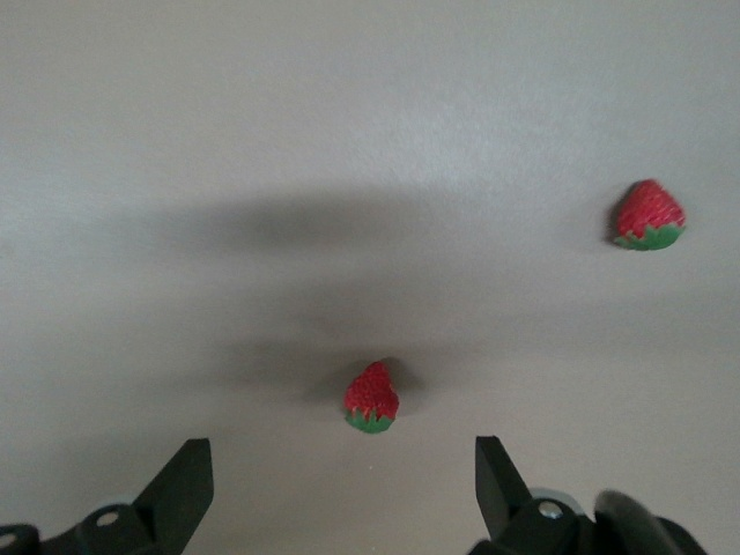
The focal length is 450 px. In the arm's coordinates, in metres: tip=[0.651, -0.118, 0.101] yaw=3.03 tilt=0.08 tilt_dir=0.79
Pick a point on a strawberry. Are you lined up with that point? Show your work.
Strawberry: pixel (651, 220)
Spot straight below the gripper: (362, 345)
Offset right in the image ~ 0.152 m
Offset up in the image ~ 0.075 m
Image right, in the arm's axes = (cos(yaw), sin(yaw)) = (cos(3.03), sin(3.03)) = (-0.994, 0.111)
Image up, in the arm's axes = (-sin(yaw), cos(yaw)) = (-0.111, -0.994)
Move = offset right * image right + offset up * image up = 0.152 * (-0.994, 0.111) + 0.075 * (-0.111, -0.994) = (-0.159, -0.058) m
New position = tip + move = (0.651, -0.118) + (-0.159, -0.058) = (0.492, -0.176) m
Distance to move = sqrt((-0.159)**2 + (-0.058)**2) = 0.169 m
Lined up (within 0.02 m)? 0.169 >= 0.02, so no
